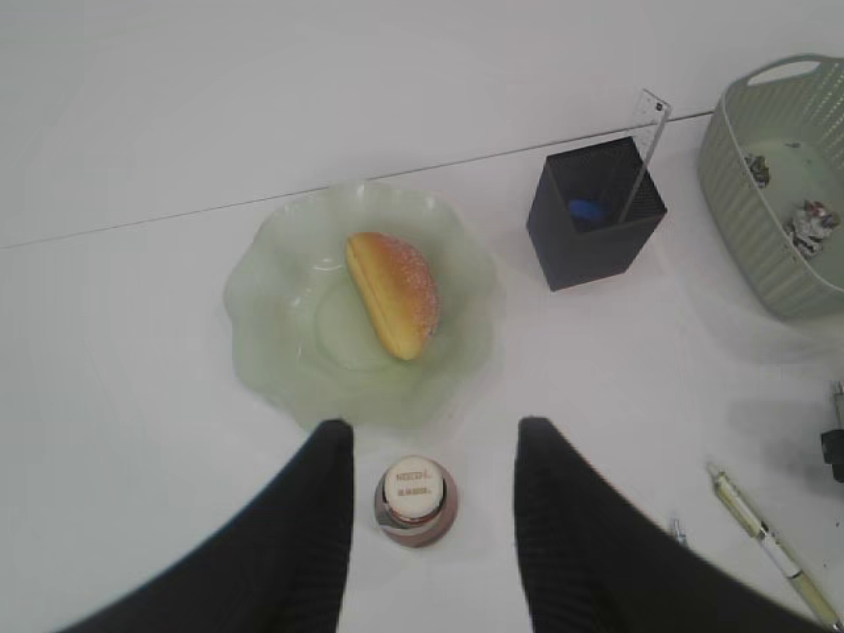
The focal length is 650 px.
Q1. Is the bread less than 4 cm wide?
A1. No.

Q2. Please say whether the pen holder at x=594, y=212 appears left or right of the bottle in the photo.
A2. right

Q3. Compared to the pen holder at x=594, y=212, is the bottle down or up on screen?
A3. down

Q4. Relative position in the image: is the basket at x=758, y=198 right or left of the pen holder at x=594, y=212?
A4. right

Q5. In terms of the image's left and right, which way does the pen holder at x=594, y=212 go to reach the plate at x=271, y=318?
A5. left

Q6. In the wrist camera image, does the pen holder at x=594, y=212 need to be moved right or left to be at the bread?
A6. left

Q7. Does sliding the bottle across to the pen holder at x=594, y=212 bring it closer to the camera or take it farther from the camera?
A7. farther

